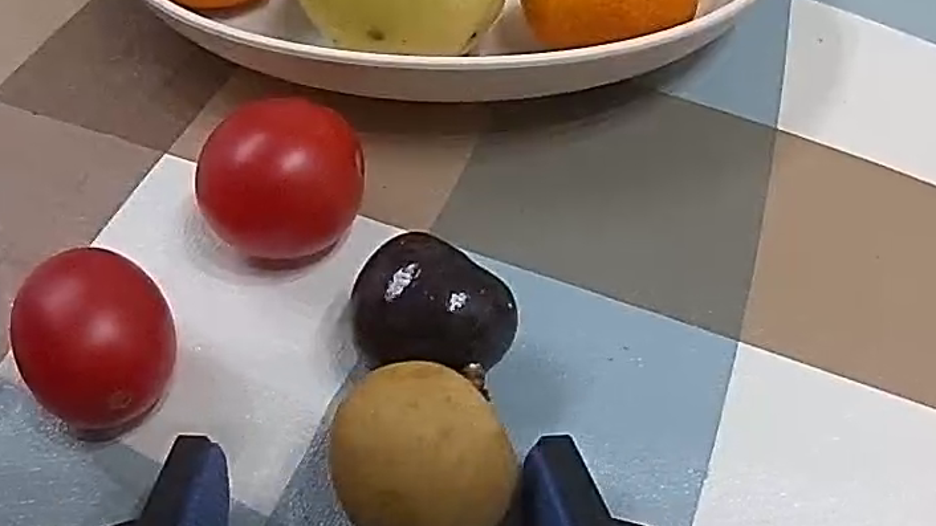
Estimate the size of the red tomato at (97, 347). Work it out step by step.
Real span ~ 3.4 cm
Endpoints: (57, 254), (130, 425)
Span in the image = sqrt((130 - 57)**2 + (425 - 254)**2) = 186 px
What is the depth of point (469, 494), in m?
0.109
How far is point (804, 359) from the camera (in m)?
0.152
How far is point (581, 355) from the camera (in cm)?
15.8
